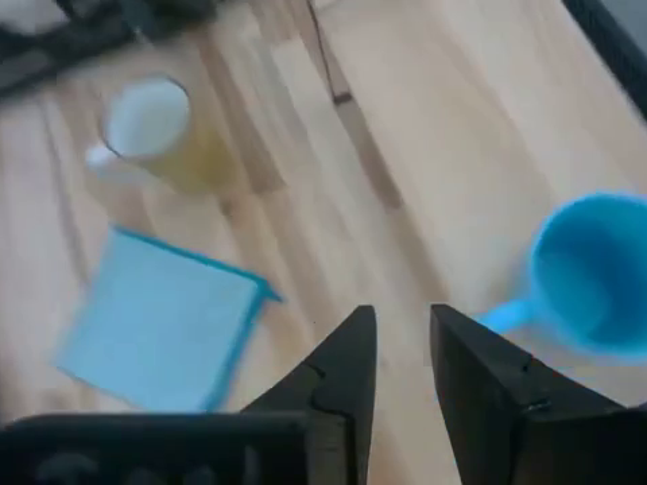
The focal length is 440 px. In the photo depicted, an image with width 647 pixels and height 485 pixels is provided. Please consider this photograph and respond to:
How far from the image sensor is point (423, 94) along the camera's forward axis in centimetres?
35.3

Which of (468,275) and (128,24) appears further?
(128,24)

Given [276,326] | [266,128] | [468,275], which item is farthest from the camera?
[266,128]

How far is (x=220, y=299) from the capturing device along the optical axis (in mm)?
494

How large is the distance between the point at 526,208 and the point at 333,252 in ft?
0.750

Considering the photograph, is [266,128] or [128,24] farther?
[128,24]

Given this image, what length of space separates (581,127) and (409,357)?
0.880ft

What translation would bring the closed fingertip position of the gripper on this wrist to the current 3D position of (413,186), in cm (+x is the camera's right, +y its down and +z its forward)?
(5.1, -6.3, 22.9)

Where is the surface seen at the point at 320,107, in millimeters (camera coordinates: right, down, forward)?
(-3, -167, 540)

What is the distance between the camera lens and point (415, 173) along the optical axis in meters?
0.338

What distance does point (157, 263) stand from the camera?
0.519 m

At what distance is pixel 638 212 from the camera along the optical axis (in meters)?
0.213

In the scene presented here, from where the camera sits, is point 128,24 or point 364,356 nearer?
point 364,356

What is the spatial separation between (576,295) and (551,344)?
0.124ft

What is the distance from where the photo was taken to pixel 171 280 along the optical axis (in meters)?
0.510

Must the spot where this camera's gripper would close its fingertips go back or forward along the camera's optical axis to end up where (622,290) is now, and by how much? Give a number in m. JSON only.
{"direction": "forward", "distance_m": 0.157}

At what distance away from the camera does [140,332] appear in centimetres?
50.2

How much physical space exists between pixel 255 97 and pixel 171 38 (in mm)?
157

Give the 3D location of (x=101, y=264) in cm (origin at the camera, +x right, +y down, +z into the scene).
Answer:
(-25.6, 2.6, 52.9)

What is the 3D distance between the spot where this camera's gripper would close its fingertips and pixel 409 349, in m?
0.361

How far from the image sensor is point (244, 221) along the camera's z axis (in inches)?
20.54

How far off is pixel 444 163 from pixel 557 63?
0.411 ft

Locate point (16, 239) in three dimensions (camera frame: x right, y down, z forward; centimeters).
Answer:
(-37.9, -0.4, 57.2)

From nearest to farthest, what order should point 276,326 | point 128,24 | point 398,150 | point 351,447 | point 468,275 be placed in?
1. point 351,447
2. point 468,275
3. point 398,150
4. point 276,326
5. point 128,24

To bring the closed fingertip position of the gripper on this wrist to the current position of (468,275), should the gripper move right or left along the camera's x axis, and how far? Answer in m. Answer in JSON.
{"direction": "right", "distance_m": 0.087}

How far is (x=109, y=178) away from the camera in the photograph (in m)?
0.570

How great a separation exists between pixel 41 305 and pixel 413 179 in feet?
1.541
